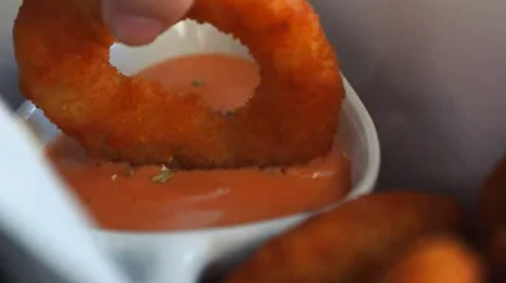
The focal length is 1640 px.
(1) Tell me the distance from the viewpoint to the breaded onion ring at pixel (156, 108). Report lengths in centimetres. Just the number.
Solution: 31.5
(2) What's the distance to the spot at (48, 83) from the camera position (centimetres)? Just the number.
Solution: 30.9
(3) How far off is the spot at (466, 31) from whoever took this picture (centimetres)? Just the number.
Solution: 32.4
